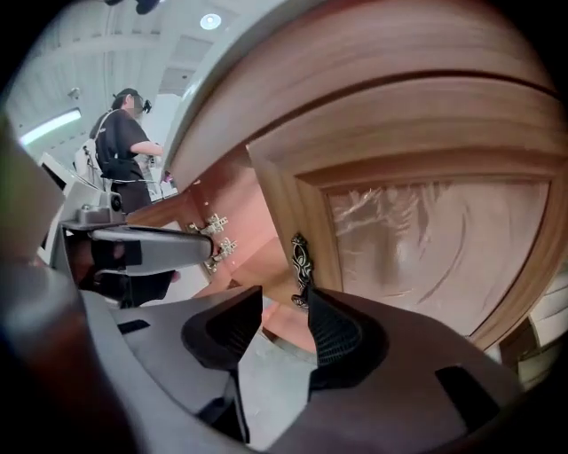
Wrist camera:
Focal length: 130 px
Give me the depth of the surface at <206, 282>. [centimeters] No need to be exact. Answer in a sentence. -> Seen from the camera, the surface at <206, 282> lies at a depth of 29 centimeters.
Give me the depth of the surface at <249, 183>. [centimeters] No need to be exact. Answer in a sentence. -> Seen from the camera, the surface at <249, 183> lies at a depth of 44 centimeters.
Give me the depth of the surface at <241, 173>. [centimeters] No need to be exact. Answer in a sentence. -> Seen from the camera, the surface at <241, 173> lies at a depth of 41 centimeters.
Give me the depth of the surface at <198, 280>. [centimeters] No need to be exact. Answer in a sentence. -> Seen from the camera, the surface at <198, 280> lies at a depth of 28 centimeters.
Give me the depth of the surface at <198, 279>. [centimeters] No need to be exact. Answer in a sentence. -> Seen from the camera, the surface at <198, 279> lies at a depth of 28 centimeters.
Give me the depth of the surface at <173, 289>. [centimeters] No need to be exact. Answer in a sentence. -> Seen from the camera, the surface at <173, 289> lies at a depth of 22 centimeters.
